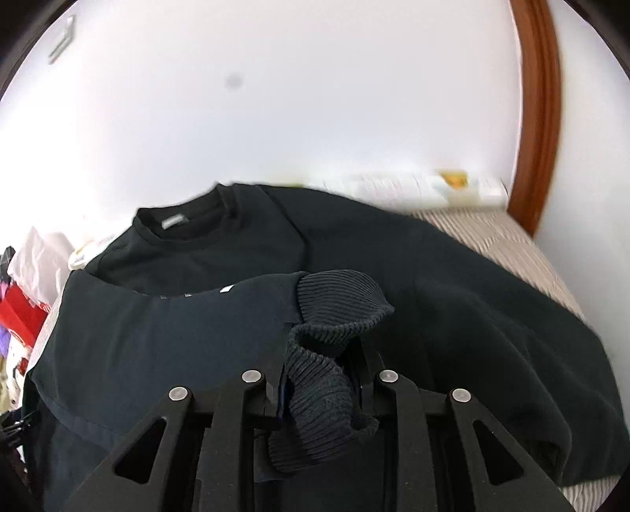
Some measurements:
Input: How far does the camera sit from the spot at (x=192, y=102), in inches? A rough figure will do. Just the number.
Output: 10
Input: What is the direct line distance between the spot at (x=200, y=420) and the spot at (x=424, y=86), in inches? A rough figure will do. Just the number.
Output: 16
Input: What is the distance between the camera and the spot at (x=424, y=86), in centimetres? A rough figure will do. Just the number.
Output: 24
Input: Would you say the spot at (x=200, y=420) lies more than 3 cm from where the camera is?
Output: Yes.
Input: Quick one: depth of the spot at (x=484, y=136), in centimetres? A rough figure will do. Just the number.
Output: 29
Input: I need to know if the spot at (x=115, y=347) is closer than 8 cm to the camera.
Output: No.
